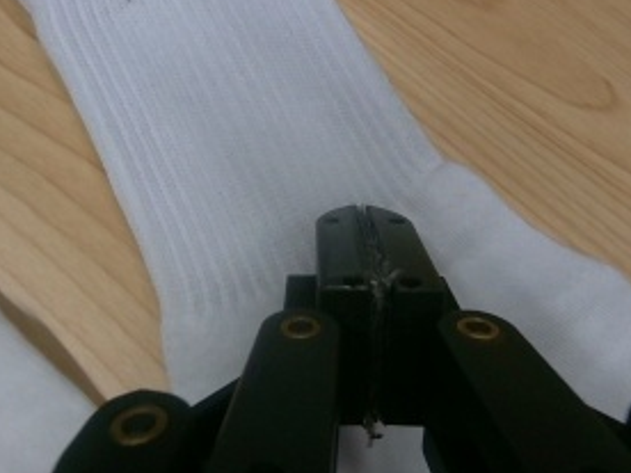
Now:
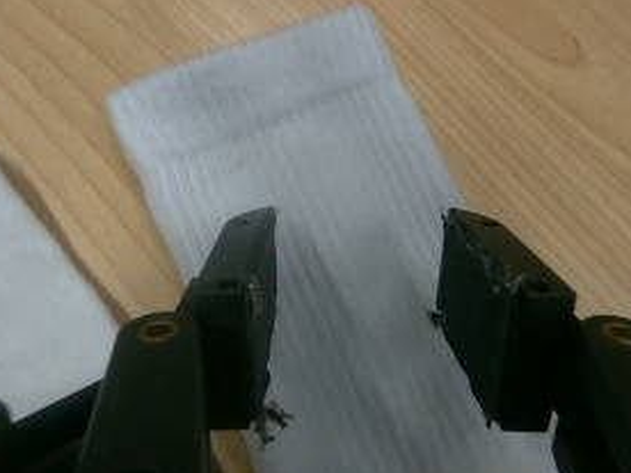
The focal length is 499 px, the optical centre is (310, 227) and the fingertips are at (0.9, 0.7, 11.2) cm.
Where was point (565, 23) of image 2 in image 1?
[593, 65]
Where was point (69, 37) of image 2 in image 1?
[67, 154]
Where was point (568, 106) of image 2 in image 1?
[610, 156]
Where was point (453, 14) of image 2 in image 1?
[475, 71]
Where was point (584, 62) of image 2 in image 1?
[620, 105]
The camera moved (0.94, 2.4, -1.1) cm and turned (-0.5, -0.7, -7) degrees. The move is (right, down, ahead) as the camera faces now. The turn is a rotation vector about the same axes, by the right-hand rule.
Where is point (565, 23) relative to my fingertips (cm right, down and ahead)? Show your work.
Same point in image 1: (593, 65)
Lens distortion: small
Corrected for the turn = (593, 65) rotated by (0.5, 0.7, 7) degrees = (620, 95)
Disparity in y = 95 - 23 = 72 px
Pixels from centre = 95 - 227 = -132 px
Depth = (focal length * move down - pixels from centre * move ahead) / disparity = (499 * 2.4 - (-132) * (-1.1)) / 72 = (1197.6 - 145.2) / 72 = 1052.4 / 72 = 14.6 cm
Right of the camera = (x - centre x) * depth / focal length = (565 - 310) * 14.6 / 499 = 7.5 cm
Down from the camera = (y - centre y) * depth / focal length = (23 - 227) * 14.6 / 499 = -6.0 cm
From the fingertips = (right, down, depth) - fingertips = (7.5, -6.0, 14.6) - (0.9, 0.7, 11.2) = (6.6, -6.7, 3.4) cm
Would the fingertips close on that exact spot? no
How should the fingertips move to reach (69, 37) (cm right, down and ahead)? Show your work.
Same point in image 1: (67, 154)
Lens distortion: small
Corrected for the turn = (67, 154) rotated by (0.5, 0.7, 7) degrees = (85, 121)
Disparity in y = 121 - 37 = 84 px
Pixels from centre = 121 - 227 = -106 px
Depth = (focal length * move down - pixels from centre * move ahead) / disparity = (499 * 2.4 - (-106) * (-1.1)) / 84 = (1197.6 - 116.6) / 84 = 1081 / 84 = 12.9 cm
Right of the camera = (x - centre x) * depth / focal length = (69 - 310) * 12.9 / 499 = -6.2 cm
Down from the camera = (y - centre y) * depth / focal length = (37 - 227) * 12.9 / 499 = -4.9 cm
From the fingertips = (right, down, depth) - fingertips = (-6.2, -4.9, 12.9) - (0.9, 0.7, 11.2) = (-7.1, -5.6, 1.7) cm
Would the fingertips close on that exact spot? no
